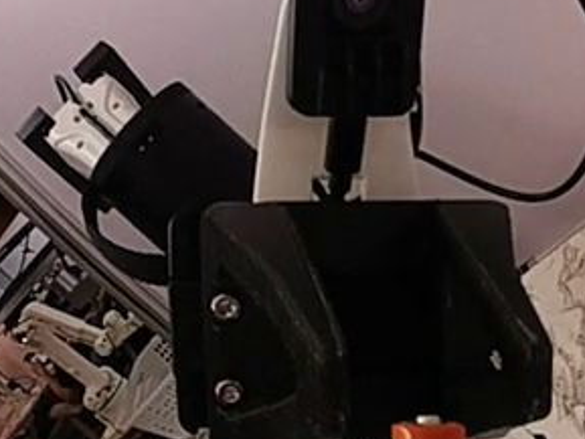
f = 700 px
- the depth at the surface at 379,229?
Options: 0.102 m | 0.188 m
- 0.188 m
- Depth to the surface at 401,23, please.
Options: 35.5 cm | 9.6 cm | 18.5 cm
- 18.5 cm
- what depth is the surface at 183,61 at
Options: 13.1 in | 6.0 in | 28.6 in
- 28.6 in
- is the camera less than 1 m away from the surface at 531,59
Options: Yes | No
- Yes
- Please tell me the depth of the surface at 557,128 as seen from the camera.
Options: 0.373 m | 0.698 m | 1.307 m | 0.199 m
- 0.698 m
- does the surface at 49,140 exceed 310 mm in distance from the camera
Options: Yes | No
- Yes
